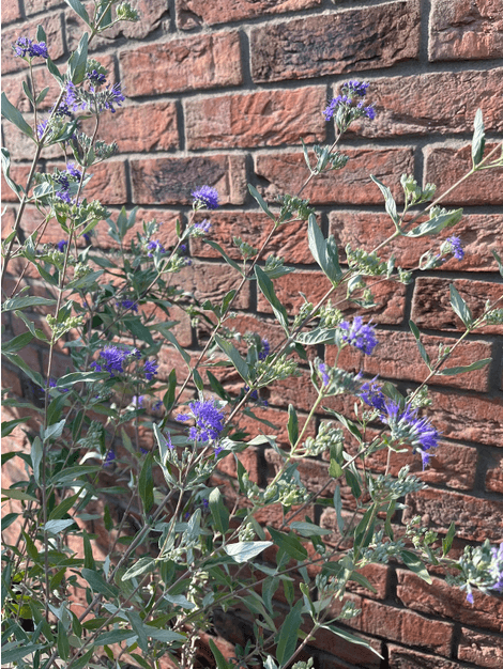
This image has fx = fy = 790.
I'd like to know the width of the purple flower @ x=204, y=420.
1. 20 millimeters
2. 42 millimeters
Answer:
2
